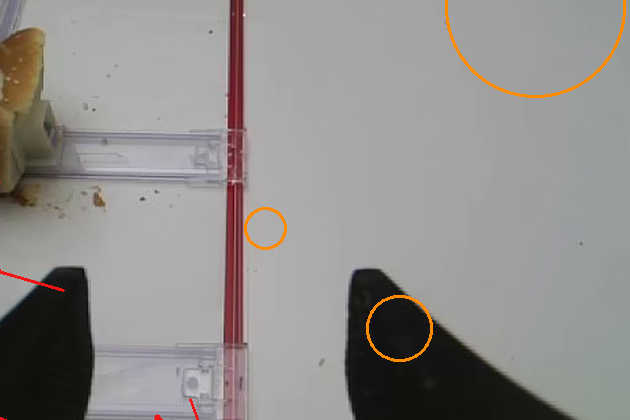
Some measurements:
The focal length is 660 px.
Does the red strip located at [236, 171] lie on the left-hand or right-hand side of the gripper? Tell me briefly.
Should be right.
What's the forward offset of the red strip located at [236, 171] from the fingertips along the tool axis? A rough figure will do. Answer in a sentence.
That'd be 267 mm.
